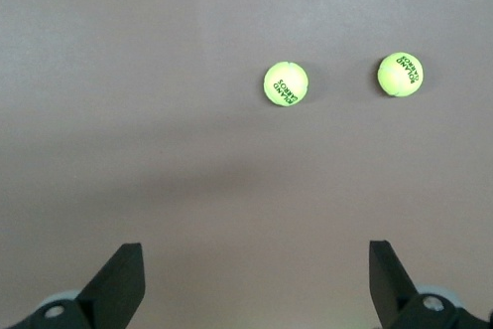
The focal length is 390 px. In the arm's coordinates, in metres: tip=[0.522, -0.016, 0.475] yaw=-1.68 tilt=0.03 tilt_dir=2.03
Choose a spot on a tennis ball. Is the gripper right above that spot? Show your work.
Tennis ball: at (285, 80)
Spot straight below the gripper: (278, 107)
Error right in the picture ≈ 0.011 m
Error up in the picture ≈ 0.048 m
Picture right, in the arm's axes = (cos(yaw), sin(yaw)) = (cos(-1.68), sin(-1.68)) = (-0.109, -0.994)
Picture up, in the arm's axes = (-sin(yaw), cos(yaw)) = (0.994, -0.109)
Move = error right · picture right + error up · picture up = 0.011 · (-0.109, -0.994) + 0.048 · (0.994, -0.109) = (0.047, -0.016) m
Goal = tip + move = (0.522, -0.016) + (0.047, -0.016) = (0.569, -0.032) m
Distance to move = √(0.047² + (-0.016)²) = 0.050 m
Lined up (within 0.02 m)? 0.050 ≥ 0.02, so no
